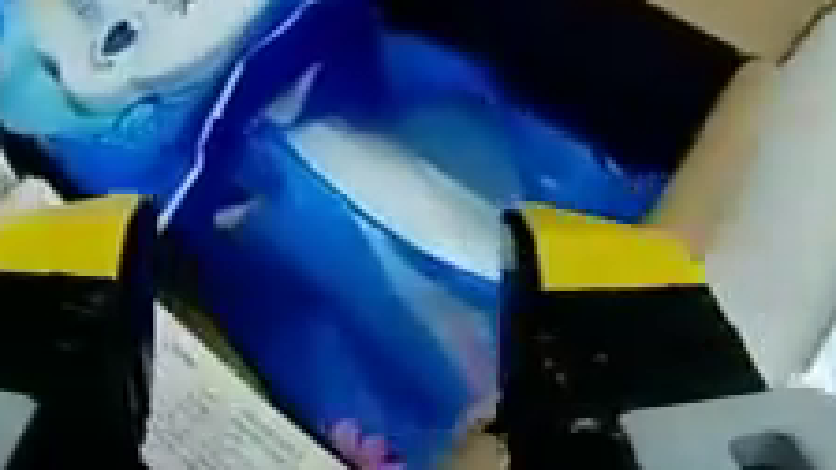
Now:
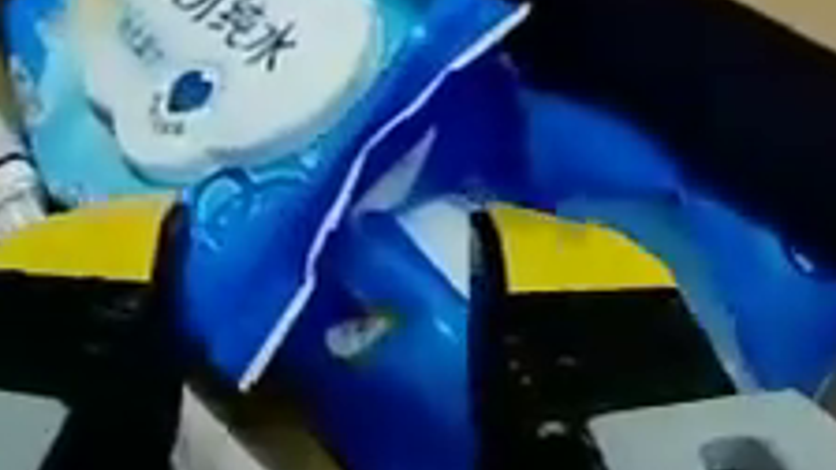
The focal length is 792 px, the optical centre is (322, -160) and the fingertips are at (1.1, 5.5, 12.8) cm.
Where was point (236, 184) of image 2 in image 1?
[153, 107]
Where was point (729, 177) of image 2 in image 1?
[548, 97]
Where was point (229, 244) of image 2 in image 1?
[142, 145]
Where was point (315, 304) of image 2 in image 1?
[203, 184]
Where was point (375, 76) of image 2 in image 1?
[260, 13]
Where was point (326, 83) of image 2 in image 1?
[226, 25]
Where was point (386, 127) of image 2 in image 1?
[261, 45]
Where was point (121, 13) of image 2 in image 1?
out of view
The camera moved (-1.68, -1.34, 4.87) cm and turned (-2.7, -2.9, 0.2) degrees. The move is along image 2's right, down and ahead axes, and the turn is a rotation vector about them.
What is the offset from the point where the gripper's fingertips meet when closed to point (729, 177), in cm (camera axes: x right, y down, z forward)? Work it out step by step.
Match in image 1: (548, 97)
Lens distortion: too large to triangulate
Depth by eye ≈ 13.4 cm
Right of the camera ≈ 8.2 cm
Down from the camera ≈ 6.8 cm
From the fingertips = (right, down, depth) - fingertips = (8.2, 6.8, 13.4) - (1.1, 5.5, 12.8) = (7.1, 1.3, 0.6) cm
If I closed now, would that point be between the fingertips? no
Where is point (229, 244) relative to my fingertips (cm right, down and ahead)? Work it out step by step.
Match in image 1: (142, 145)
Lens distortion: too large to triangulate
Depth by eye ≈ 15.2 cm
Right of the camera ≈ -2.0 cm
Down from the camera ≈ 8.6 cm
From the fingertips = (right, down, depth) - fingertips = (-2.0, 8.6, 15.2) - (1.1, 5.5, 12.8) = (-3.1, 3.1, 2.4) cm
If I closed now, would that point be between the fingertips? no
